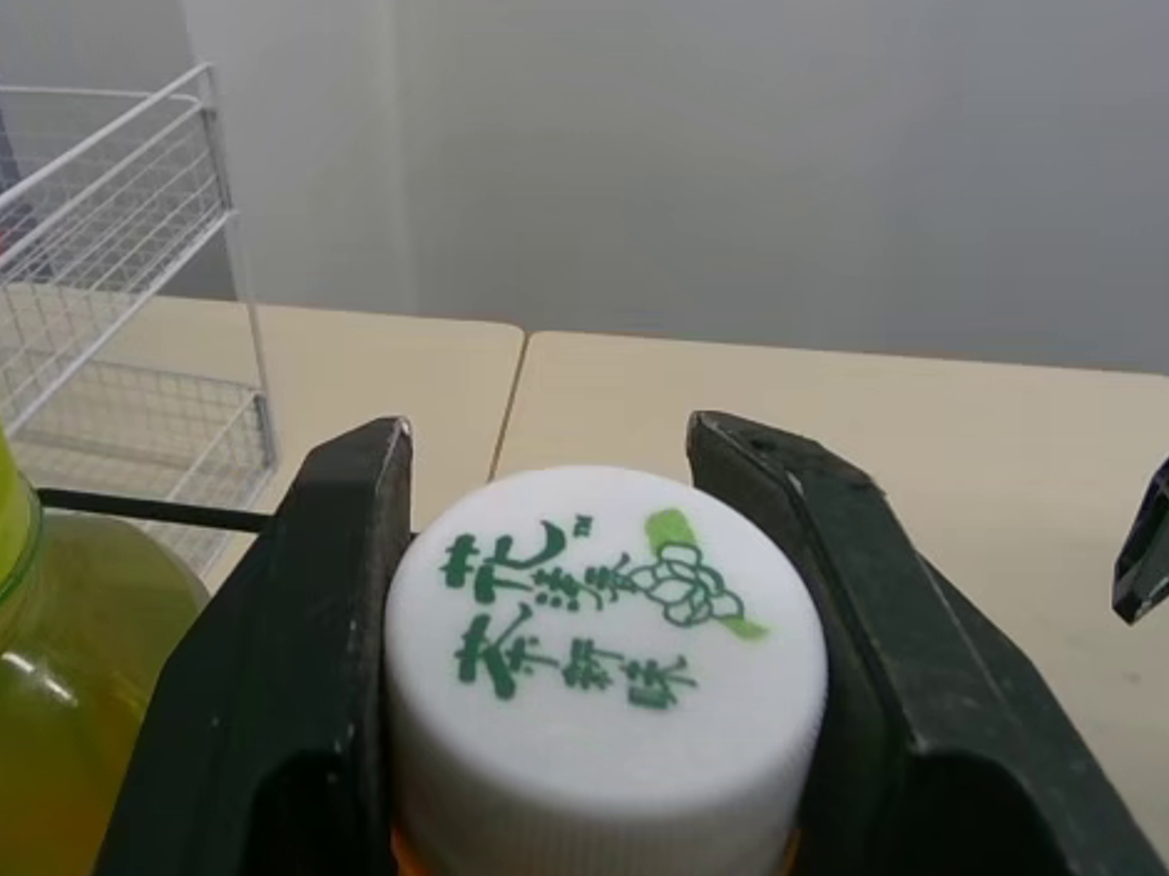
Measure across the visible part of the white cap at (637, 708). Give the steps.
Real span ≈ 2.8 cm
Edges: (391, 708), (822, 708)
Span in pixels = 822 - 391 = 431 px
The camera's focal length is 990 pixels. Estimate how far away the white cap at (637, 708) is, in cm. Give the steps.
Distance = focal length * real span / span in pixels = 990 * 2.8 / 431 = 6.4 cm
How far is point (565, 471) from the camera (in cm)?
8.0
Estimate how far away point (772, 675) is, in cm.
6.4
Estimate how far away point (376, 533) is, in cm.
7.2
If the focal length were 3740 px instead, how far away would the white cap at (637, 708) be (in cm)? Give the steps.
Distance = focal length * real span / span in pixels = 3740 * 2.8 / 431 = 24.3 cm
